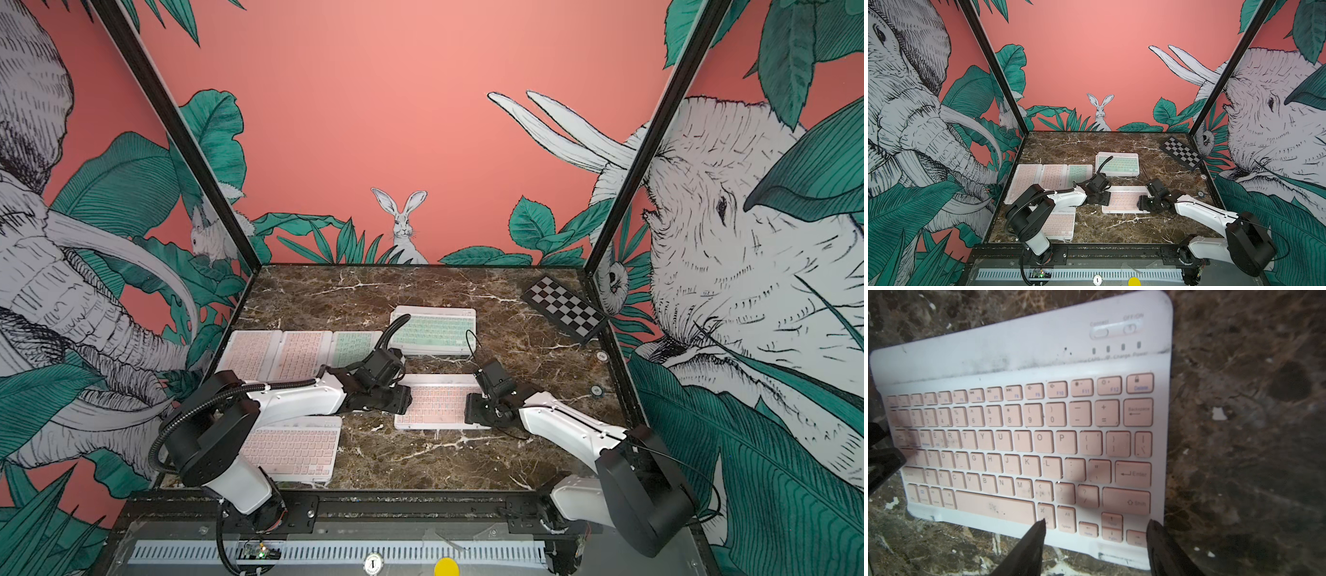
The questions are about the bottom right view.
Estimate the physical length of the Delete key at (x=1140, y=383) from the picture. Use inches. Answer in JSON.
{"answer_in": 0.5}

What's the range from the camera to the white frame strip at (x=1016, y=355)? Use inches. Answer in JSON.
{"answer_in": 4.2}

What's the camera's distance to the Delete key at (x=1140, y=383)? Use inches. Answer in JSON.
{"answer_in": 3.4}

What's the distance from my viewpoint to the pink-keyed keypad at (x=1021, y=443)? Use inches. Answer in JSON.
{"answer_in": 4.5}

